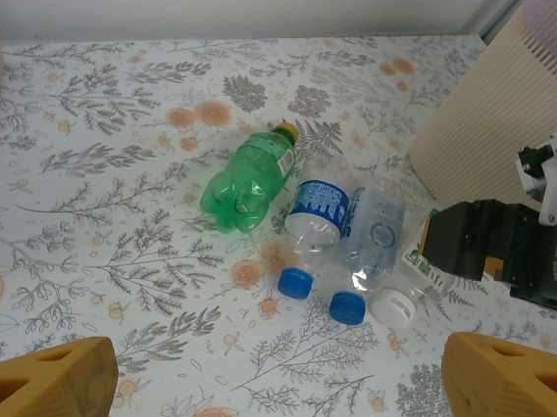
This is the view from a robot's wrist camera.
[INFO] point (74,288) compared to the bin wall at (511,113), nearer: point (74,288)
[INFO] nearest pick (point (385,292), point (439,112)): point (385,292)
[INFO] sensor-to-point (225,115) distance: 467 millimetres
[INFO] point (90,200) observed depth: 363 millimetres
